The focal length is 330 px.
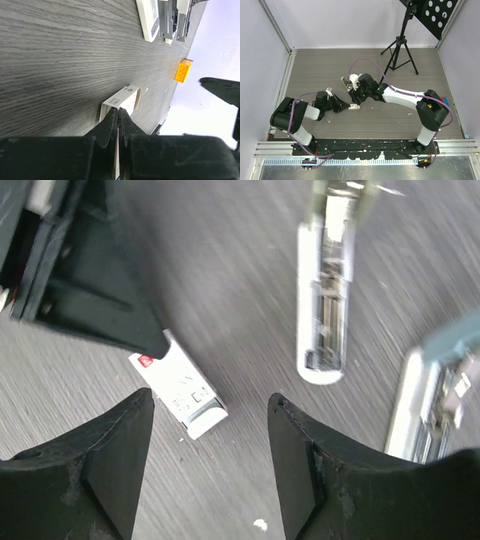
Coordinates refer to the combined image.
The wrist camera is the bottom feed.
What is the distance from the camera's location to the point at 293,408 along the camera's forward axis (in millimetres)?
121

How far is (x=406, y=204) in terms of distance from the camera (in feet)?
0.70

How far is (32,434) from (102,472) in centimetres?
19.2

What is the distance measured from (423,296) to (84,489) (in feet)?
0.74

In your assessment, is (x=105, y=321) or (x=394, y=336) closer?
(x=105, y=321)

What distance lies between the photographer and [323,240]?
0.610 ft

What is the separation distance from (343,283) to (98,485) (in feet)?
0.55

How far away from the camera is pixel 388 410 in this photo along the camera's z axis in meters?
0.22

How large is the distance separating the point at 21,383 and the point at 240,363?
0.16 meters

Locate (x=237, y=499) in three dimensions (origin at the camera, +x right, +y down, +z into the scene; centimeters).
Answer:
(-0.2, 9.9, 23.0)

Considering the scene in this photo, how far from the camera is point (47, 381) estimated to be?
0.739 feet

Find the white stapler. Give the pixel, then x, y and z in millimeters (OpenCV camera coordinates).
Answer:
(321, 330), at (51, -19, 208)

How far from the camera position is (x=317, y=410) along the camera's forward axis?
0.22 m

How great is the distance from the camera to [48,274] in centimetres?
13.6

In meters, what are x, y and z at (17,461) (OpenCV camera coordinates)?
(-0.047, 0.021, 0.065)

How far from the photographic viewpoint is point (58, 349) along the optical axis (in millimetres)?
223

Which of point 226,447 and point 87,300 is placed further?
point 226,447

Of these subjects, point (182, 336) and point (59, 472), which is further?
point (182, 336)
